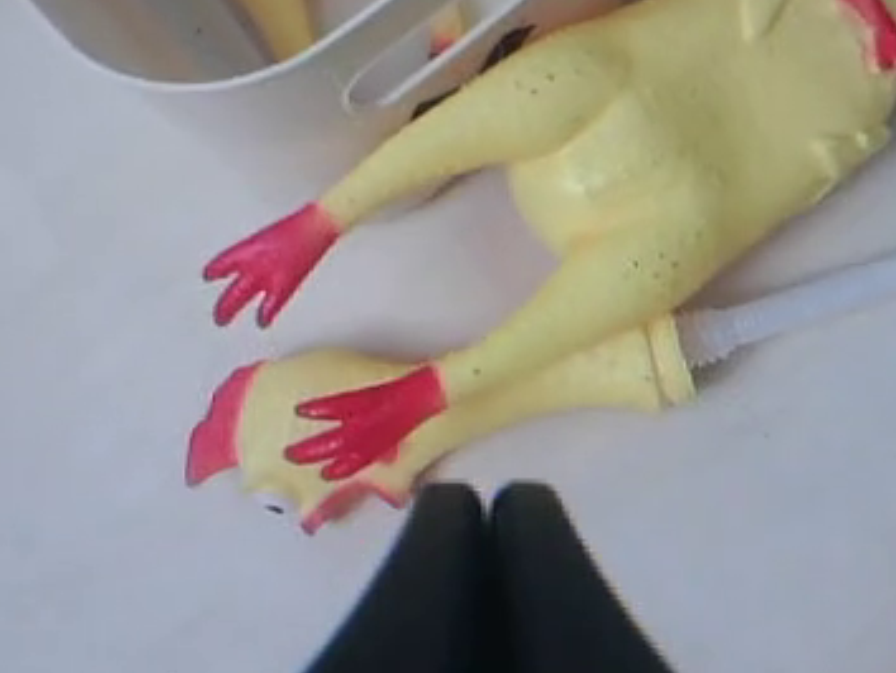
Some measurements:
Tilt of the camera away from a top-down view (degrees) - 18 deg
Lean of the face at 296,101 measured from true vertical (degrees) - 5 deg
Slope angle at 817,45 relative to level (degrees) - 23 deg
